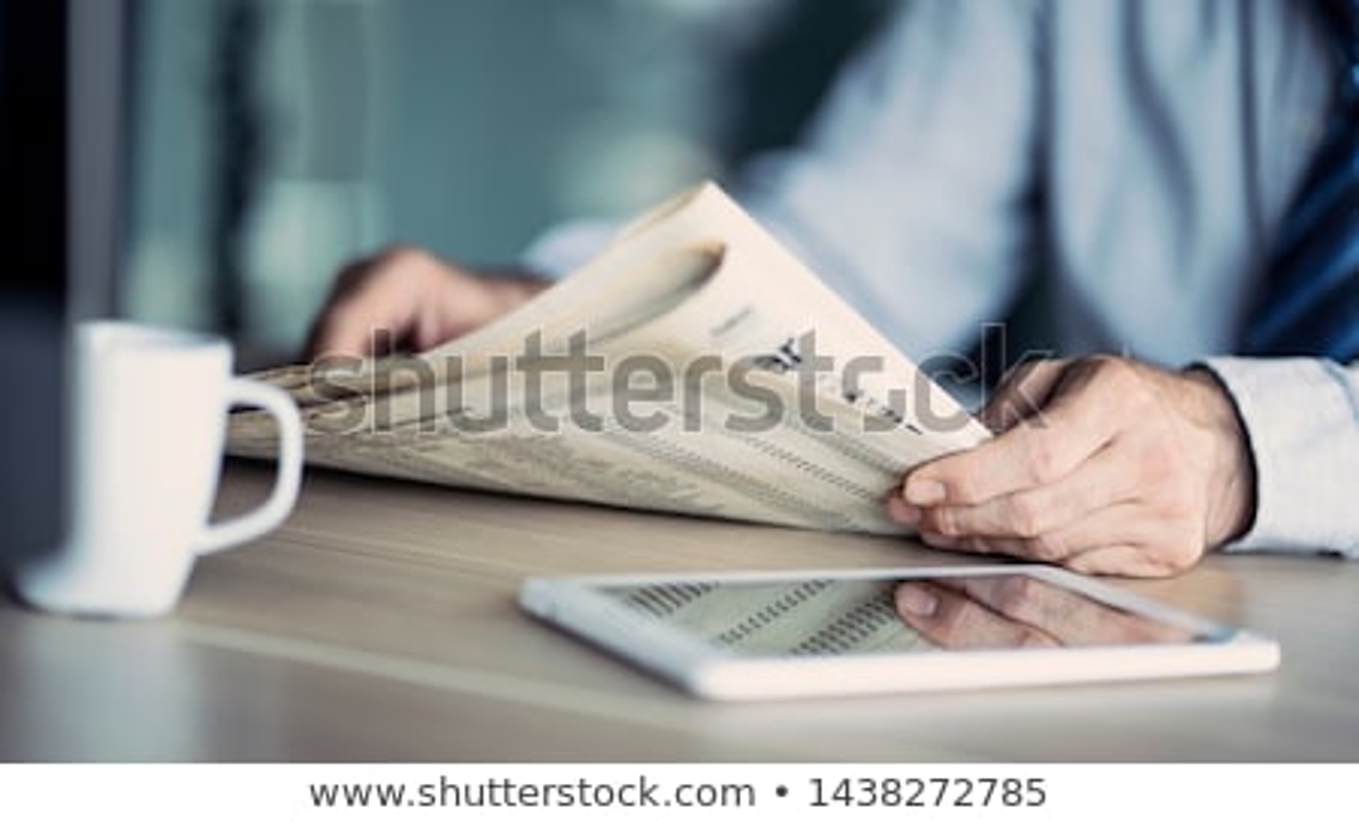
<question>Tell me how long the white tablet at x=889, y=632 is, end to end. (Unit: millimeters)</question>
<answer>242 mm, roughly.</answer>
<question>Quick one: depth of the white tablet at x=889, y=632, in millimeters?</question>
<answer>1028 mm or so.</answer>
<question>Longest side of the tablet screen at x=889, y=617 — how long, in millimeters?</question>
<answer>I make the tablet screen at x=889, y=617 about 198 mm.</answer>
